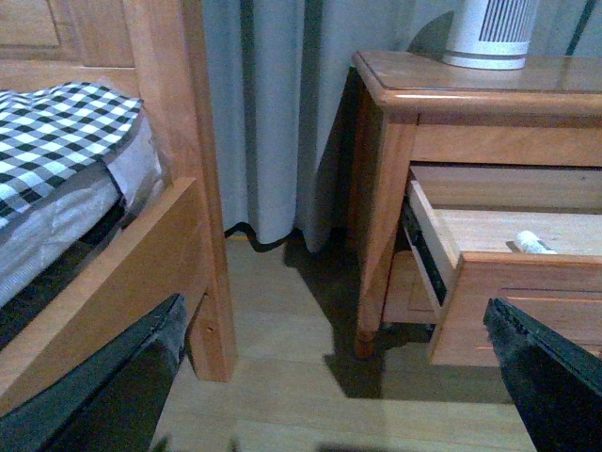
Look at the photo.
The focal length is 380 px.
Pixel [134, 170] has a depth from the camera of 34 centimeters.
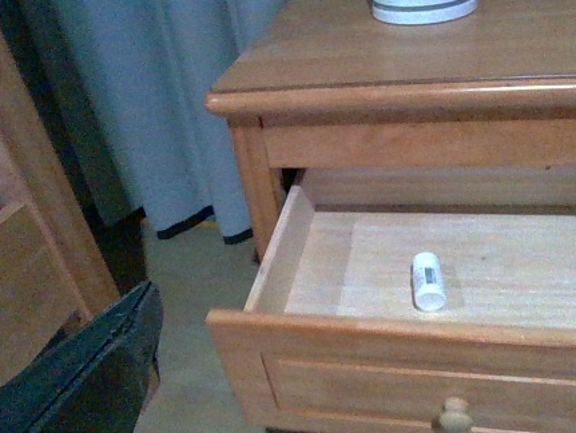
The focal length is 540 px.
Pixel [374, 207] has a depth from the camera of 64 centimeters.
